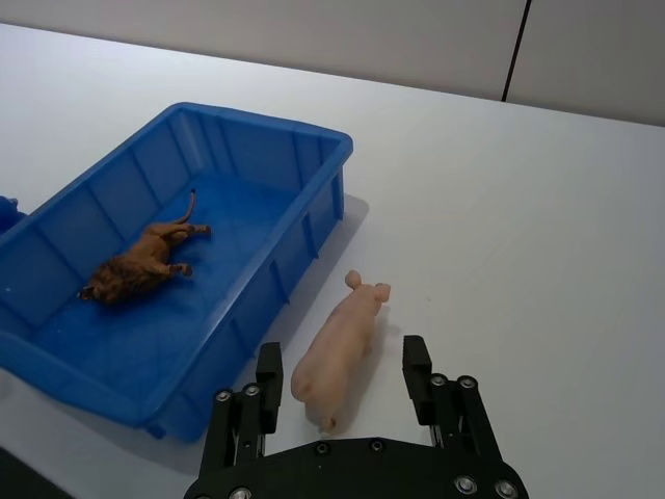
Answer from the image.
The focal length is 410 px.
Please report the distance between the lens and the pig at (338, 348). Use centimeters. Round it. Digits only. 23
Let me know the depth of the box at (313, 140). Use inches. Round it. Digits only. 13
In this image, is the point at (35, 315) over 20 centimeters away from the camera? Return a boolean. true
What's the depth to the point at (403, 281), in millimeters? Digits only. 312
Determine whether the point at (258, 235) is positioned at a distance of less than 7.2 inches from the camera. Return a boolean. false
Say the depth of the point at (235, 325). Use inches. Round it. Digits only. 10
